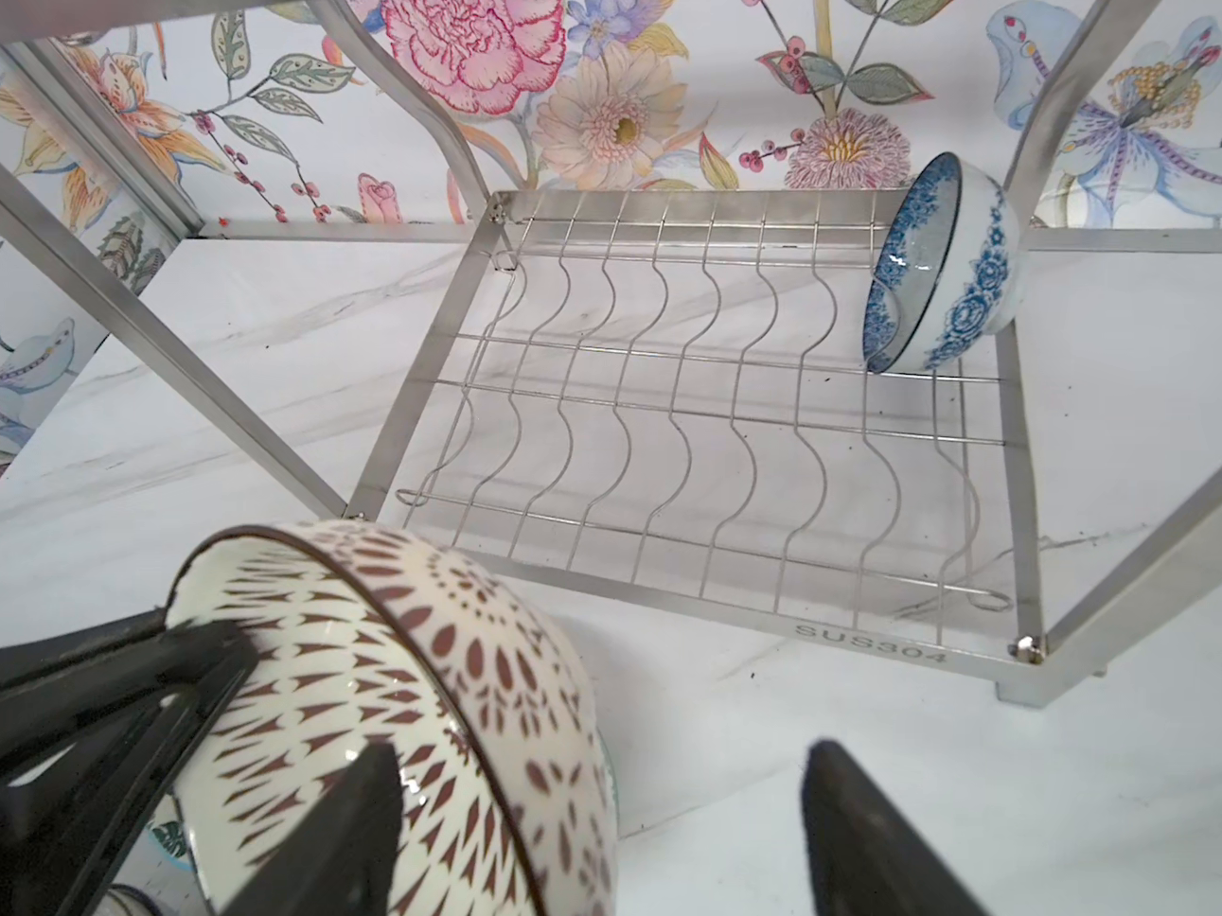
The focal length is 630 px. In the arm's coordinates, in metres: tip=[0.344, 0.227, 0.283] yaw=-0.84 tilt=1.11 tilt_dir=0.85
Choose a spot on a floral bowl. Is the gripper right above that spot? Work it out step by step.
Floral bowl: at (945, 294)
Where the gripper would land: (618, 795)
Offset right in the picture ~ 0.146 m
Offset up in the picture ~ 0.213 m
Picture right, in the arm's axes = (cos(yaw), sin(yaw)) = (cos(-0.84), sin(-0.84)) = (0.667, -0.745)
Picture up, in the arm's axes = (-sin(yaw), cos(yaw)) = (0.745, 0.667)
Move = offset right * picture right + offset up * picture up = 0.146 * (0.667, -0.745) + 0.213 * (0.745, 0.667) = (0.256, 0.033) m
Goal = tip + move = (0.344, 0.227) + (0.256, 0.033) = (0.600, 0.260) m
Distance to move = sqrt(0.256**2 + 0.033**2) = 0.258 m
Lined up (within 0.02 m)? 0.258 >= 0.02, so no
